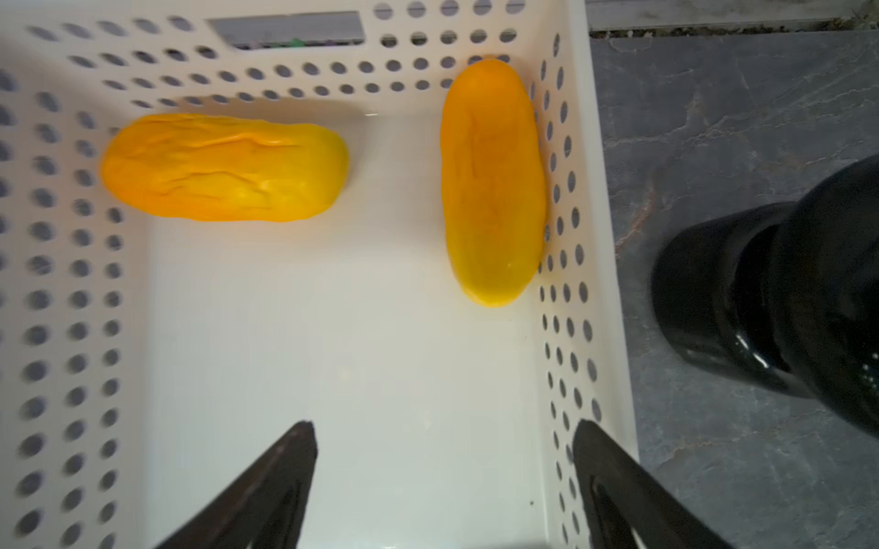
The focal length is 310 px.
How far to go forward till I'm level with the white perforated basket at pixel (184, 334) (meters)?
0.09
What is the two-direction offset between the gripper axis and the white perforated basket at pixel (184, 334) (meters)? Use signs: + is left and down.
[0.16, 0.03]
